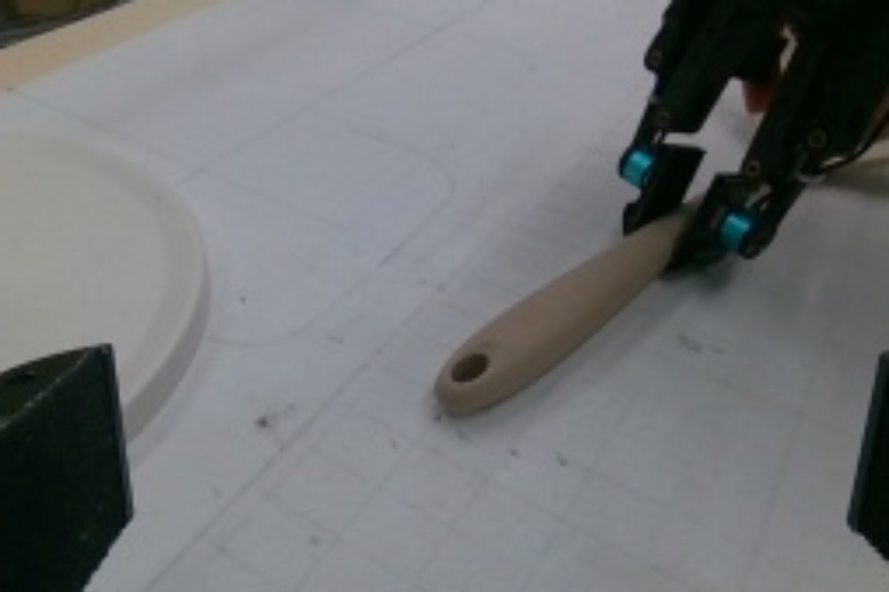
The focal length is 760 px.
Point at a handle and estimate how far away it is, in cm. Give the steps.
Pixel: (540, 331)
Endpoints: (546, 285), (585, 338)
Apparent size = sqrt((585 - 546)**2 + (338 - 285)**2) = 66 px
Physical size ~ 2.2 cm
Distance = focal length * physical size / apparent size = 760 * 2.2 / 66 = 25.3 cm
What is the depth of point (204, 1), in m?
0.474
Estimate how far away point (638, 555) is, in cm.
20.2
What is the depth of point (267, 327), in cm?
26.0
